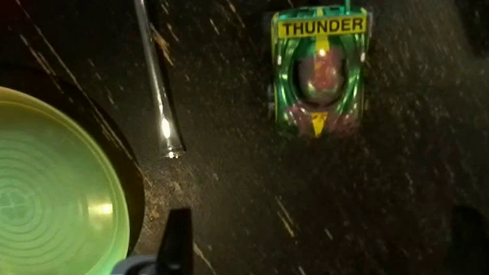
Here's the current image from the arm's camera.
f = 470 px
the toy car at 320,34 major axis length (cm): 7.3
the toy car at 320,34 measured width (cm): 4.9
